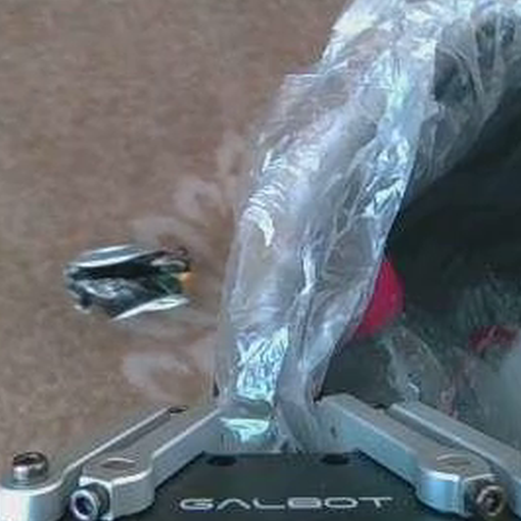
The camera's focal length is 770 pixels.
> open gripper how much for the small crumpled scrap? Answer in a sentence.
The breadth of the small crumpled scrap is about 45 millimetres.
> real length of the small crumpled scrap? Answer in a sentence.
The length of the small crumpled scrap is about 72 millimetres.
